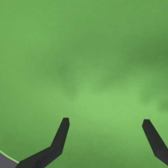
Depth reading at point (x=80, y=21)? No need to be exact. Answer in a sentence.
Along the camera's viewing axis, point (x=80, y=21) is 0.07 m out.

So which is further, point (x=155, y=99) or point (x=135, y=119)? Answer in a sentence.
Comparing how far point (x=155, y=99) and point (x=135, y=119) are from the camera, the farther is point (x=135, y=119).

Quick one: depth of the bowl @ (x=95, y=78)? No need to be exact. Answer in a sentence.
Looking through the camera, the bowl @ (x=95, y=78) is about 0.11 m away.

